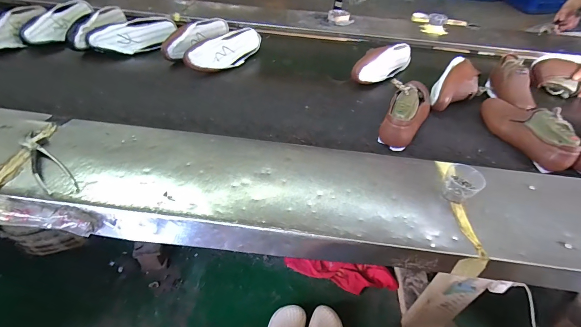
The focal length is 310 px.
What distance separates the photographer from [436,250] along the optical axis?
49.3 centimetres

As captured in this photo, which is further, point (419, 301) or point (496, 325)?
point (496, 325)

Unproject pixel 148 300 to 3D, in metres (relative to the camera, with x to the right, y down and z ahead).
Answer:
(-0.495, 0.479, 1.073)

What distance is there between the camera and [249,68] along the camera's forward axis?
1.01m

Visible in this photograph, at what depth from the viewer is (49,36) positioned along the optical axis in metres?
0.99

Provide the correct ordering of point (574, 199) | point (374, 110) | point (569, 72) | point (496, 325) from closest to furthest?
1. point (574, 199)
2. point (374, 110)
3. point (569, 72)
4. point (496, 325)

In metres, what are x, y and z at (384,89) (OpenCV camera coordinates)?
(0.288, -0.225, 0.944)

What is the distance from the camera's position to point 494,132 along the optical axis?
0.80m

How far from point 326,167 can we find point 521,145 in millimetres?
501

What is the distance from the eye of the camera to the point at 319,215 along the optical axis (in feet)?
1.75

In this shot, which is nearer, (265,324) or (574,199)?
(574,199)

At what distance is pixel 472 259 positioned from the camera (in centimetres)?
49.2

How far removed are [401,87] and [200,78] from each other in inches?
22.70

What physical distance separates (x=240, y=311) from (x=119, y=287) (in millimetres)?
438

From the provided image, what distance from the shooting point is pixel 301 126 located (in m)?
0.78

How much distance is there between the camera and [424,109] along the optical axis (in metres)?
0.79

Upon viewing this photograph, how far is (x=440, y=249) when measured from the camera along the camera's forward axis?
49.3 cm

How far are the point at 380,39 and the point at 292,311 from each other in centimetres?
103.7

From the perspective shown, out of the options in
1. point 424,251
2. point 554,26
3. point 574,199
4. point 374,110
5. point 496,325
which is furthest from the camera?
point 554,26

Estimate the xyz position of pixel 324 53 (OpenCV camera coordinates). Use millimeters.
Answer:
(118, -388, 1084)

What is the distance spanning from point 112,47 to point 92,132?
1.538ft

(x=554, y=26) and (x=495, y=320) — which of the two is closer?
(x=495, y=320)

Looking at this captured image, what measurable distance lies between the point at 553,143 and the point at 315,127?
52.7cm
